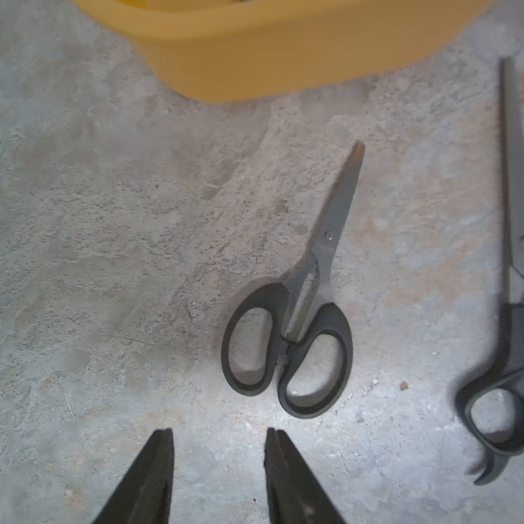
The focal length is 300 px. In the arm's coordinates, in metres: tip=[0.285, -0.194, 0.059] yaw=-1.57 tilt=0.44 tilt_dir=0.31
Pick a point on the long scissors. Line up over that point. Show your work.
Long scissors: at (277, 296)
Going straight down, the gripper lands at: (236, 378)
Gap right in the picture ≈ 0.019 m
Gap up in the picture ≈ 0.037 m
Picture right, in the arm's axes = (cos(yaw), sin(yaw)) = (cos(-1.57), sin(-1.57)) = (0.001, -1.000)
Picture up, in the arm's axes = (-sin(yaw), cos(yaw)) = (1.000, 0.001)
Move = gap right * picture right + gap up * picture up = 0.019 * (0.001, -1.000) + 0.037 * (1.000, 0.001) = (0.037, -0.019) m
Target = tip + move = (0.285, -0.194) + (0.037, -0.019) = (0.322, -0.213) m
Length of the move = sqrt(0.037^2 + (-0.019)^2) = 0.042 m
Lined up before moving (within 0.02 m)? 0.042 >= 0.02, so no
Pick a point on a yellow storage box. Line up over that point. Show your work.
Yellow storage box: at (224, 48)
Going straight down, the gripper lands at: (236, 378)
Gap right in the picture ≈ 0.000 m
Gap up in the picture ≈ 0.117 m
Picture right, in the arm's axes = (cos(yaw), sin(yaw)) = (cos(-1.57), sin(-1.57)) = (0.001, -1.000)
Picture up, in the arm's axes = (-sin(yaw), cos(yaw)) = (1.000, 0.001)
Move = gap right * picture right + gap up * picture up = 0.000 * (0.001, -1.000) + 0.117 * (1.000, 0.001) = (0.117, 0.000) m
Target = tip + move = (0.285, -0.194) + (0.117, 0.000) = (0.402, -0.194) m
Length of the move = sqrt(0.117^2 + 0.000^2) = 0.117 m
Lined up before moving (within 0.02 m)? 0.117 >= 0.02, so no
